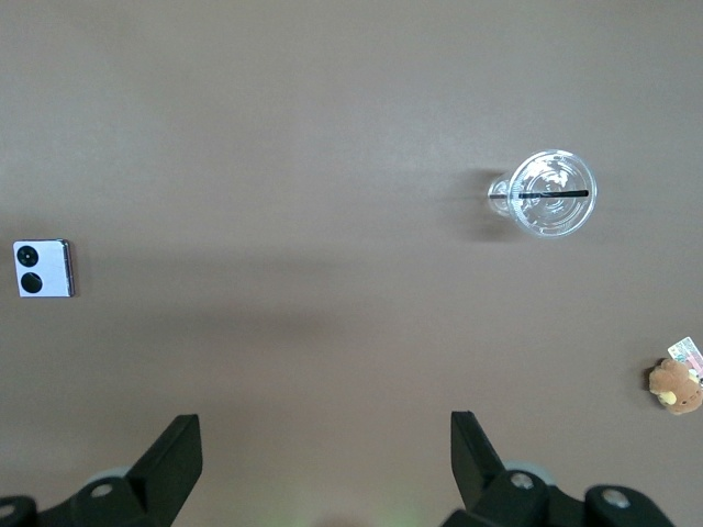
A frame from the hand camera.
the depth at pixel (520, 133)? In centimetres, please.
Depth: 59.2 centimetres.
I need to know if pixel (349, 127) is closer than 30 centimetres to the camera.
No
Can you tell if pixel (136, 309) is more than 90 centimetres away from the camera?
No
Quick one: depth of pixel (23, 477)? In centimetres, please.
69.0 centimetres or so.
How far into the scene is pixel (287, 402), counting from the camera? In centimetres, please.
Roughly 66.1 centimetres from the viewpoint.
